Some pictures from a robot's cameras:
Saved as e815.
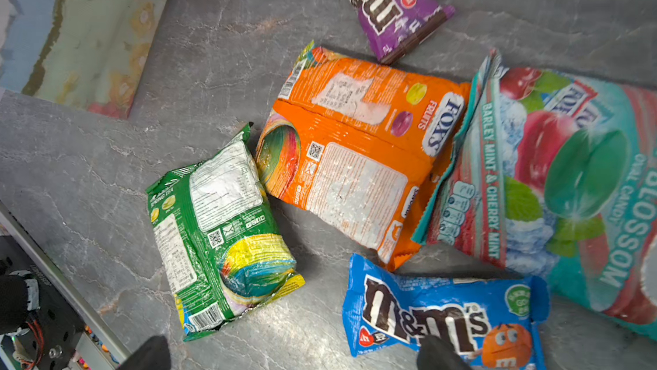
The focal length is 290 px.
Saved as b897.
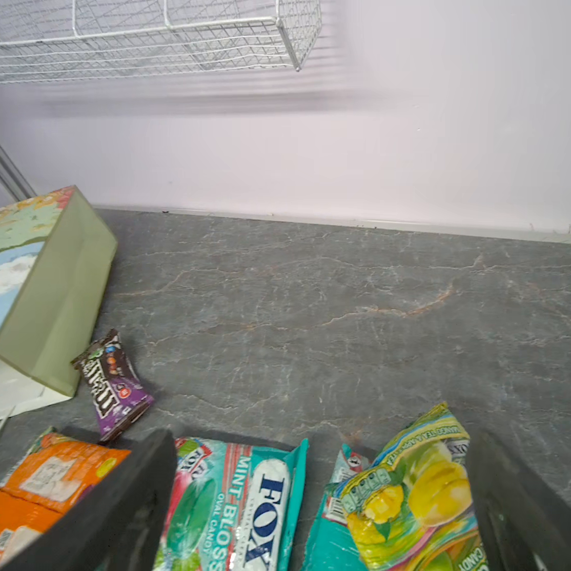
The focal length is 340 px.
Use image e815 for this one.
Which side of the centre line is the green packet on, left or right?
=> left
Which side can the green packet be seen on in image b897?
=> right
